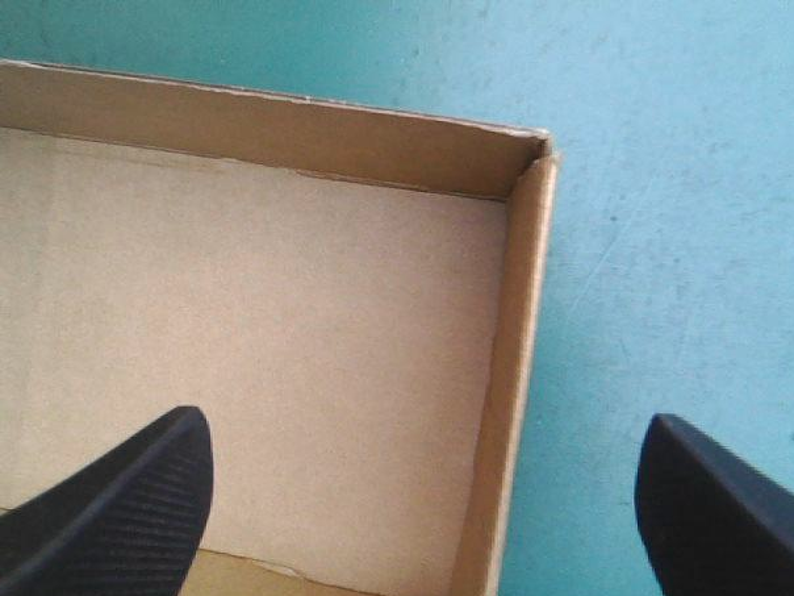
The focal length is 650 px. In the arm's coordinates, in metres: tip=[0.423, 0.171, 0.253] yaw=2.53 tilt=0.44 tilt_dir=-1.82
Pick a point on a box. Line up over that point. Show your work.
Box: pixel (305, 269)
Spot straight below the gripper: (481, 379)
Offset right in the image ≈ -0.079 m
Offset up in the image ≈ 0.046 m
Image right, in the arm's axes = (cos(yaw), sin(yaw)) = (cos(2.53), sin(2.53)) = (-0.819, 0.574)
Image up, in the arm's axes = (-sin(yaw), cos(yaw)) = (-0.574, -0.819)
Move = offset right × image right + offset up × image up = -0.079 × (-0.819, 0.574) + 0.046 × (-0.574, -0.819) = (0.038, -0.083) m
Goal = tip + move = (0.423, 0.171) + (0.038, -0.083) = (0.461, 0.088) m
Length of the move = √(0.038² + (-0.083)²) = 0.091 m
Lined up already (within 0.02 m)? 0.091 ≥ 0.02, so no
